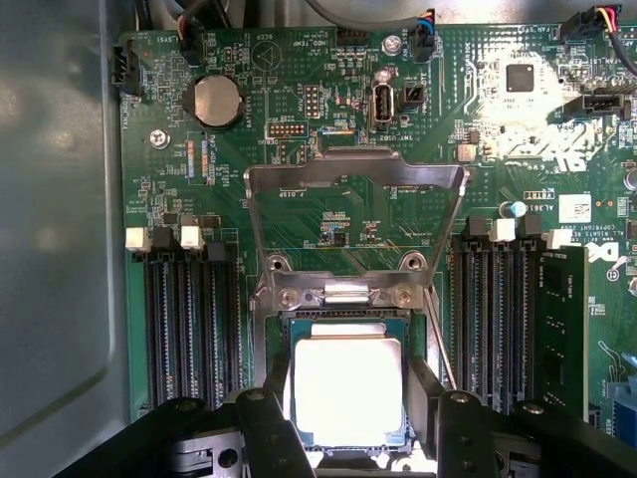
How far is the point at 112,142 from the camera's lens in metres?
0.157

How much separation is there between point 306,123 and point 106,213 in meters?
0.087

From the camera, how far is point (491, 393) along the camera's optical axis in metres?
0.159

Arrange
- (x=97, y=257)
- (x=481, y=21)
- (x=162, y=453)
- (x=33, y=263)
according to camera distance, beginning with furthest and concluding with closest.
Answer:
(x=481, y=21) → (x=97, y=257) → (x=33, y=263) → (x=162, y=453)

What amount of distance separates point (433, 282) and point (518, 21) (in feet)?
0.393

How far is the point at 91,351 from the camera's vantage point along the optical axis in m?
0.142

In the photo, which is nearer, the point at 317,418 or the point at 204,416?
the point at 204,416

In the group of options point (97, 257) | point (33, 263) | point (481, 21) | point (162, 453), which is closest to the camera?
point (162, 453)

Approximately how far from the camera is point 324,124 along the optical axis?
159 millimetres

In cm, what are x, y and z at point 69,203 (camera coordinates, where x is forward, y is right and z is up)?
(13.2, -8.4, 1.4)

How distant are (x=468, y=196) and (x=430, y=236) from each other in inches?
0.88

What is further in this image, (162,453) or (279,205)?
(279,205)

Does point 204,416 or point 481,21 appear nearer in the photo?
point 204,416

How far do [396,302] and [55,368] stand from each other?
0.120 meters

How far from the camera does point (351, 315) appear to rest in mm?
156

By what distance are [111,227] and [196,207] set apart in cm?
3.4

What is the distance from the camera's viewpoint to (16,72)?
4.29 inches

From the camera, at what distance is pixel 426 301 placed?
157mm

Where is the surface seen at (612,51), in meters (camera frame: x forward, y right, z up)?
(0.157, 0.119, 0.078)

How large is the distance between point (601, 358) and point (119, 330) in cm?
19.9

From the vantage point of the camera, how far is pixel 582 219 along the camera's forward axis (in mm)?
159

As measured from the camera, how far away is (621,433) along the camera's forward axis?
0.522 feet

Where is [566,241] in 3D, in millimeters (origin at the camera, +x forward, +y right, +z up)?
(139, 89, 1)
